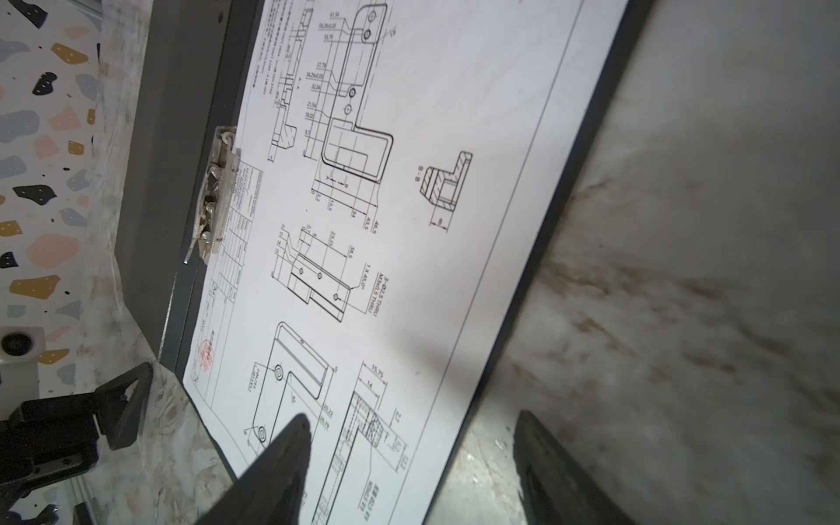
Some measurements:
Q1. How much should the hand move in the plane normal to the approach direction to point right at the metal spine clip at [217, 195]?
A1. Move the gripper 14 centimeters to the left and 3 centimeters up.

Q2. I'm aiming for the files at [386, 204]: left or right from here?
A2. Left, as far as I can tell.

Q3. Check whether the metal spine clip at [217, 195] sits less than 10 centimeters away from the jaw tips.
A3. Nope.

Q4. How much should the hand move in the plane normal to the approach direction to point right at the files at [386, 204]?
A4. The alignment correction needed for the files at [386, 204] in the tool frame is 1 centimeter to the left and 5 centimeters up.

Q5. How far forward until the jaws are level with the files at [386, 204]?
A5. 7 centimeters ahead.

